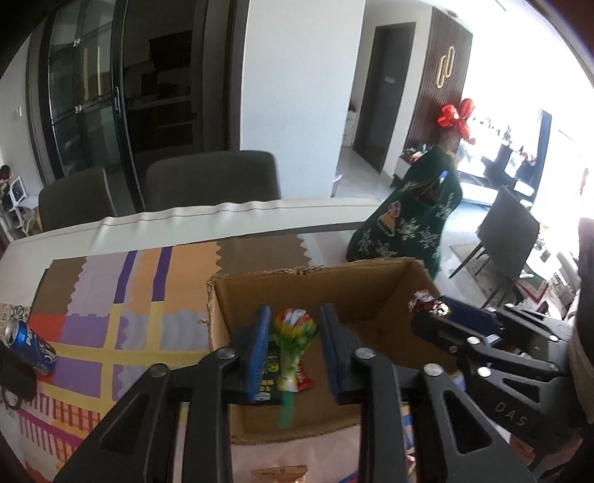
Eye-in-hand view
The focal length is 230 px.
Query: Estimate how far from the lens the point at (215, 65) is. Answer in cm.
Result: The depth is 88 cm.
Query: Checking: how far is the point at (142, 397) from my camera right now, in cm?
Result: Depth: 5 cm.
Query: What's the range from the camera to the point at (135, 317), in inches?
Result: 12 in or so.
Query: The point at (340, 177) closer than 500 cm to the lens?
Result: yes
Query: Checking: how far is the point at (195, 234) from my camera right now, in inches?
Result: 18 in or so.
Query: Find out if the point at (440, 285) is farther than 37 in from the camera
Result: no
